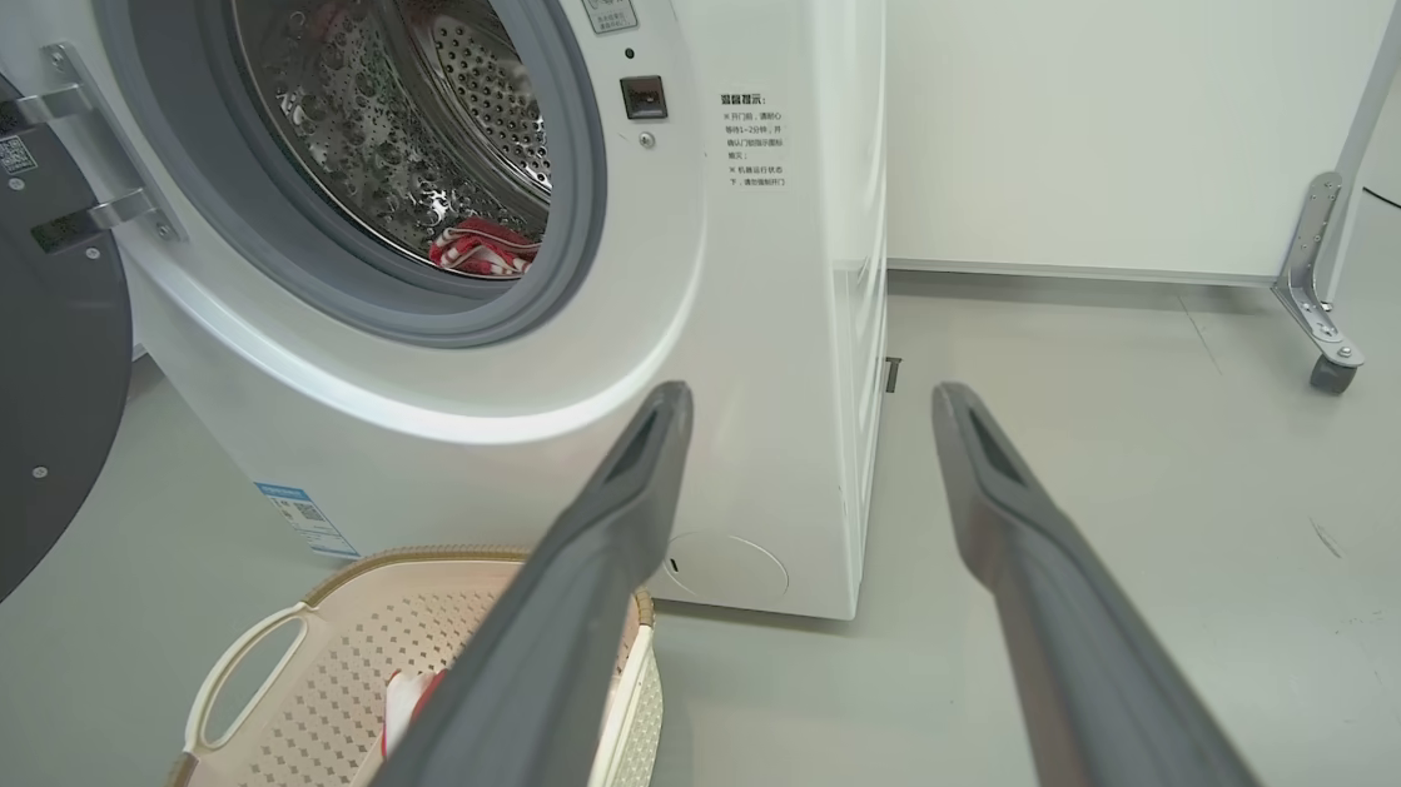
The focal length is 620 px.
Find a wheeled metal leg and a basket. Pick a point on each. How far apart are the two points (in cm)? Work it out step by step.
Wheeled metal leg: at (1341, 359), depth ≈ 70.2 cm
Basket: at (390, 618), depth ≈ 48.4 cm
Offset across the image ≈ 99.4 cm
Depth offset = 70.2 − 48.4 = 21.8 cm
Straight-line distance = √(offset across the image² + depth offset²) = √(99.4² + 21.8²) = 101.8 cm
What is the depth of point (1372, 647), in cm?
48.2
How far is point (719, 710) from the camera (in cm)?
48.6
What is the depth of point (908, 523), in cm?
62.5
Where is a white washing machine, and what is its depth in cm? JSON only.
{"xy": [378, 84], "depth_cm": 62.4}
